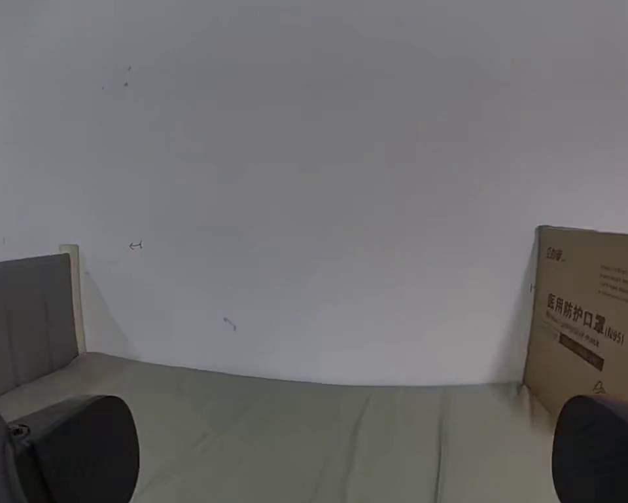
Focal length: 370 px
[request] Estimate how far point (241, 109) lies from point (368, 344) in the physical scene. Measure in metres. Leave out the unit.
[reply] 0.796
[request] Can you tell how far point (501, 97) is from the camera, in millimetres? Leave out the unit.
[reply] 952
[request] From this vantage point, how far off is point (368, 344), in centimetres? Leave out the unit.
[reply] 107.0
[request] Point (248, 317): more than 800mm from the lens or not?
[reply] yep
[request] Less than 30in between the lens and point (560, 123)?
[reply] nope
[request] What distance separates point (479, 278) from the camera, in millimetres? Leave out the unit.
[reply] 1018
